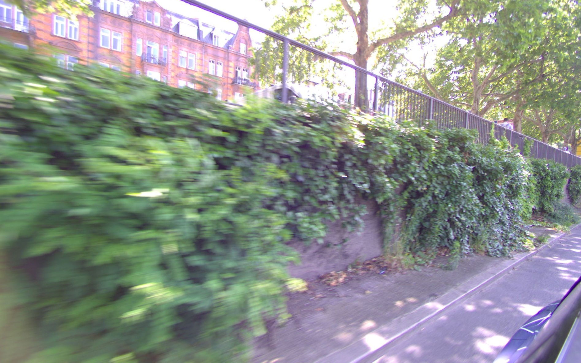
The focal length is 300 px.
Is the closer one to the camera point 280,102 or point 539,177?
point 280,102

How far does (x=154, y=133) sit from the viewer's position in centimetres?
231

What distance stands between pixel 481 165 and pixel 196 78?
19.7ft

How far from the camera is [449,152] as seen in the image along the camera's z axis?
5.24 meters

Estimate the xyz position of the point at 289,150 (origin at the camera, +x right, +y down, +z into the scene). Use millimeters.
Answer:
(-6, -276, 2788)

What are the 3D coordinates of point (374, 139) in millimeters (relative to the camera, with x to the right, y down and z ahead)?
(975, -478, 3563)

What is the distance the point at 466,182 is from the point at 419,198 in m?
0.82

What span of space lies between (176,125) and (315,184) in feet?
4.95

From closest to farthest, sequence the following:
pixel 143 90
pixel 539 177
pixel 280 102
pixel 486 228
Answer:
pixel 143 90
pixel 280 102
pixel 486 228
pixel 539 177

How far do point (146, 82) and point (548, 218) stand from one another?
13.6 metres

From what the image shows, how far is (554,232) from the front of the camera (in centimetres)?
870

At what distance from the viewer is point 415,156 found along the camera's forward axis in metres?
4.64

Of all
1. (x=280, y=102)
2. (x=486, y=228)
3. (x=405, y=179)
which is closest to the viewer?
(x=280, y=102)

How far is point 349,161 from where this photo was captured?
11.6 ft

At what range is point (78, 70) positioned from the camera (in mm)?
2035

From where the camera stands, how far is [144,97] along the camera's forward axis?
7.41 feet

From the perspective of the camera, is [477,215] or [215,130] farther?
[477,215]

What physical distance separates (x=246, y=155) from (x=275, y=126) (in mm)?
381

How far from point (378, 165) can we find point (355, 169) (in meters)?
0.35

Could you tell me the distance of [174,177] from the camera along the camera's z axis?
2257 mm

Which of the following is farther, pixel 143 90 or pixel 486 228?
pixel 486 228

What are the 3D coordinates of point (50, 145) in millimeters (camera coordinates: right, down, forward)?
(-1467, -211, 1833)

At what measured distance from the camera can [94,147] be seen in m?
1.85
